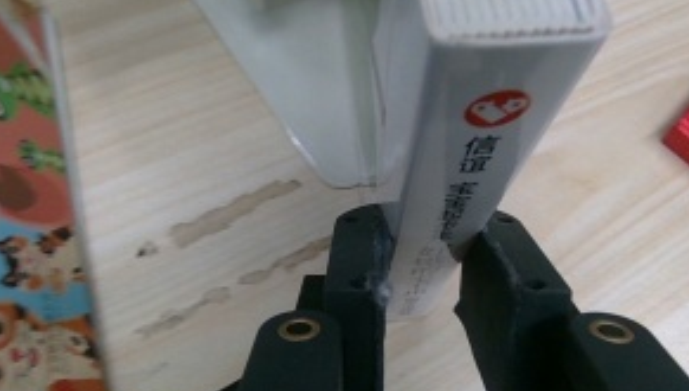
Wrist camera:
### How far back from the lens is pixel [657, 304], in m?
0.165 m

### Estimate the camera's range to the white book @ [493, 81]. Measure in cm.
5.2 cm

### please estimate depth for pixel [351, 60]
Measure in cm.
19.8 cm

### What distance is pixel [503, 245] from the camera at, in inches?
3.4 in

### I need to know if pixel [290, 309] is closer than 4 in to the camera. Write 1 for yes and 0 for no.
0

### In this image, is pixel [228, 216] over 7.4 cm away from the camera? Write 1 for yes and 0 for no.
1

